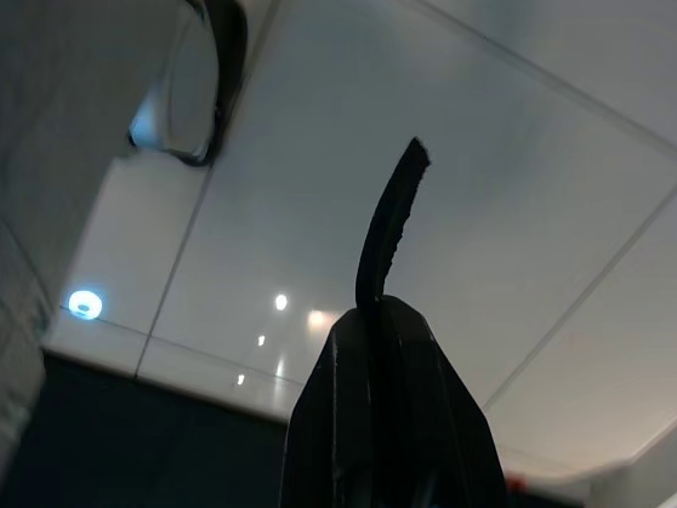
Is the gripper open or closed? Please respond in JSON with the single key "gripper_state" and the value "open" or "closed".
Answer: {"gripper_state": "closed"}
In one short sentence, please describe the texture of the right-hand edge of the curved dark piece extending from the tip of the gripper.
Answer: The right-hand edge is rough and slightly jagged.
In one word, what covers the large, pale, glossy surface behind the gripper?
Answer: Tiles
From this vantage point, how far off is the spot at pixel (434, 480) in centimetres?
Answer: Looks like 6.6 cm.
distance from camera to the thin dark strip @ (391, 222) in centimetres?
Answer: About 9.8 cm.
